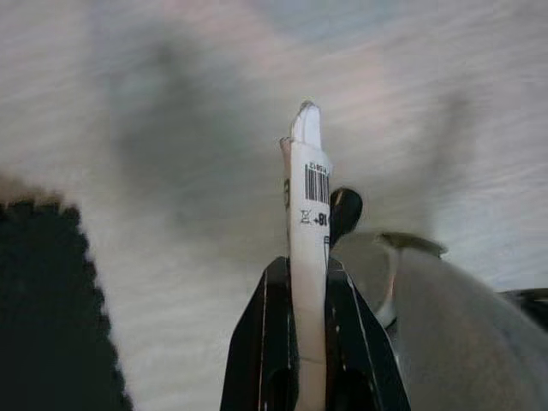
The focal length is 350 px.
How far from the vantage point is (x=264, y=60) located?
1.979ft

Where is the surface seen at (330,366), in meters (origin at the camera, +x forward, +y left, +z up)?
(0.073, -0.011, -0.034)

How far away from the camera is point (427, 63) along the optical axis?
591mm

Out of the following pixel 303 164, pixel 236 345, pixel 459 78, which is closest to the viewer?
pixel 236 345

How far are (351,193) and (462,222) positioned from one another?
0.209 metres

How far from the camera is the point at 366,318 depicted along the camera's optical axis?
8.1cm

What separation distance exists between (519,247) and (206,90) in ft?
2.057

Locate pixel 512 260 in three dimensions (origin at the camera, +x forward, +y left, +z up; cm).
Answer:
(62.8, -42.8, -10.2)

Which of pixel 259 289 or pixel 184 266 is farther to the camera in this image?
pixel 184 266

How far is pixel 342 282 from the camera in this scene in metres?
0.090

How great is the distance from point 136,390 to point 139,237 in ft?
1.025

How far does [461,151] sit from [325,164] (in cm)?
61.5

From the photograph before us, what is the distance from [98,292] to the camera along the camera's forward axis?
649 millimetres

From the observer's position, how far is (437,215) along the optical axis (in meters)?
0.631

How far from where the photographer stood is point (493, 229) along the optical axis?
62.7 centimetres

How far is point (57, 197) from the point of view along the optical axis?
66.4cm

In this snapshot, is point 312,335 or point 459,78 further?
point 459,78

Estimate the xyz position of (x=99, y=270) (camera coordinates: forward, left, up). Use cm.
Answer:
(67.4, 34.2, -12.7)

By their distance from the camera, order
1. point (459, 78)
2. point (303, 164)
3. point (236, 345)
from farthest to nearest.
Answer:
1. point (459, 78)
2. point (303, 164)
3. point (236, 345)

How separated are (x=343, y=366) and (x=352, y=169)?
0.578 m

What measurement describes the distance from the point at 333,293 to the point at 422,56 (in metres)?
0.618

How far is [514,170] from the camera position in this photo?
61.0 cm

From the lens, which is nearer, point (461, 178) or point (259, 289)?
point (259, 289)
